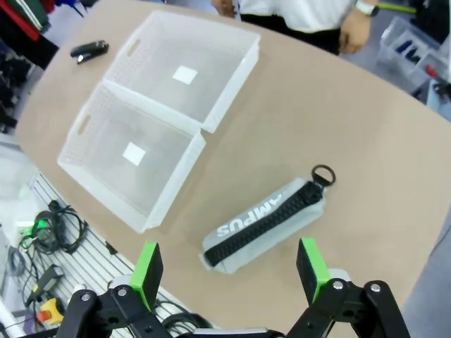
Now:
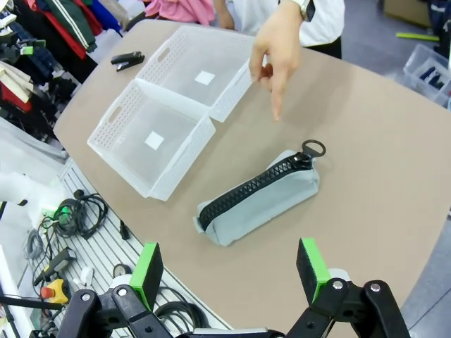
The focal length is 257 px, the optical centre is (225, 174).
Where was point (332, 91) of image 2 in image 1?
[334, 97]
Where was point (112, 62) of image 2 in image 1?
[71, 54]
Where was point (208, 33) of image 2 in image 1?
[186, 21]
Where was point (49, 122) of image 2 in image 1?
[6, 109]
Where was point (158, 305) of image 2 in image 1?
[162, 319]
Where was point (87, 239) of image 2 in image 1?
[71, 254]
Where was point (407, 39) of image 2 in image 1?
[383, 9]
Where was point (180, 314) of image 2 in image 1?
[185, 325]
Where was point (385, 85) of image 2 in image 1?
[388, 92]
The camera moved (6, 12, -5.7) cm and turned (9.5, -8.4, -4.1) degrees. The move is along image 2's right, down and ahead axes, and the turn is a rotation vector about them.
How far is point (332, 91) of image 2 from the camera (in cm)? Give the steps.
In image 1: (334, 97)
Lens distortion: too large to triangulate
Depth by eye ≈ 49.8 cm
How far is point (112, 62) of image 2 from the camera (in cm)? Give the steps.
In image 1: (71, 54)
Lens distortion: too large to triangulate
Depth by eye ≈ 77.3 cm
